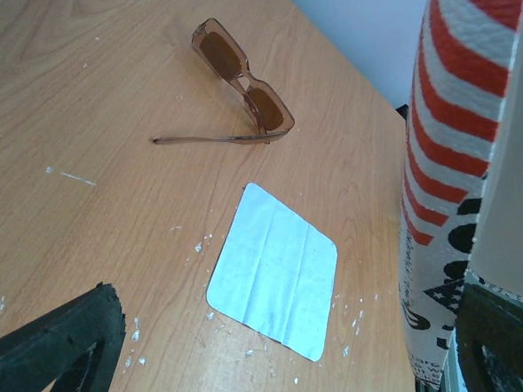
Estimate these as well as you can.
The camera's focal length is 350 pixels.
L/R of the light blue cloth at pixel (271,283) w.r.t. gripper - left
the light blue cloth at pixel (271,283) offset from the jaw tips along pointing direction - 18.7 centimeters
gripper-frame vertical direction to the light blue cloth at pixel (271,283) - down
